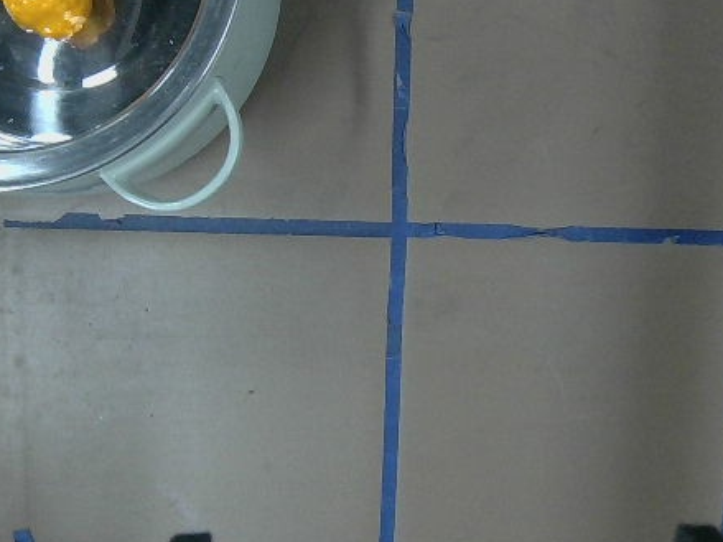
Camera distance of the pot at [252, 23]? Tell me briefly. Looks like 38.0 cm.
25 cm — is the spot at [343, 104] closer than that to the camera? (Y/N) N
How far back from the lens is the spot at [485, 447]? Tell me briefly. Depth: 50.7 cm.
What depth does the camera see the spot at [25, 317] at? Tell me briefly. Close to 49.2 cm.
Less than 90 cm from the camera: is that where the spot at [233, 541] is? (Y/N) Y
Can you estimate how far the pot at [252, 23] is from the spot at [485, 447]? Tell me briefly. Roughly 30.3 cm in a straight line.
What distance is there between the spot at [437, 460] and the spot at [590, 180]? Tell me briefly. Estimated: 20.9 cm.
